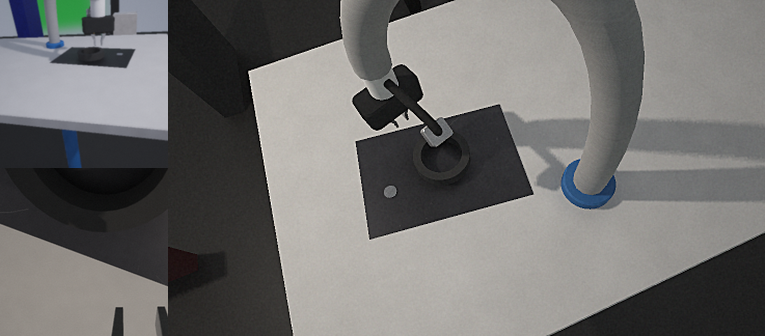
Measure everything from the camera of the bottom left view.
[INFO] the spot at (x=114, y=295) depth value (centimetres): 21.8
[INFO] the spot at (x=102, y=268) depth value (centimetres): 19.9
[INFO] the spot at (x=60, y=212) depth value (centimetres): 14.2
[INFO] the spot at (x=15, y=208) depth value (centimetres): 17.4
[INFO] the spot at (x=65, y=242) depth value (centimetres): 18.6
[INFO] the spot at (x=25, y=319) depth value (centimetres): 25.9
